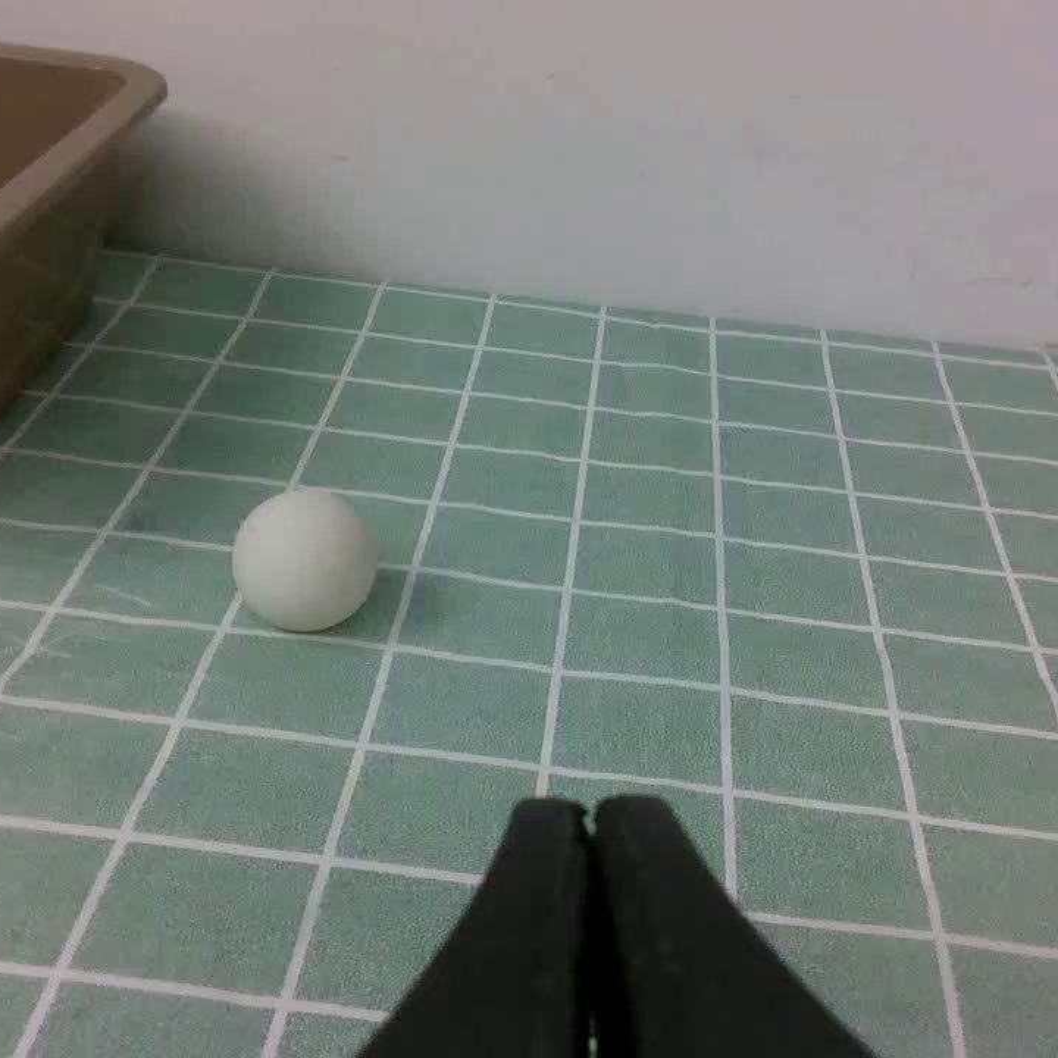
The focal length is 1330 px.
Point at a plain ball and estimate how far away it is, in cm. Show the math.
Position in the image: (304, 560)
Edges: (231, 559), (378, 559)
Apparent size = 378 - 231 = 147 px
Physical size ≈ 4.1 cm
Depth = focal length * physical size / apparent size = 1330 * 4.1 / 147 = 37.1 cm
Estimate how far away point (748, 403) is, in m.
0.53
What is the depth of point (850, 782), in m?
0.36
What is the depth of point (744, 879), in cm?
32.7
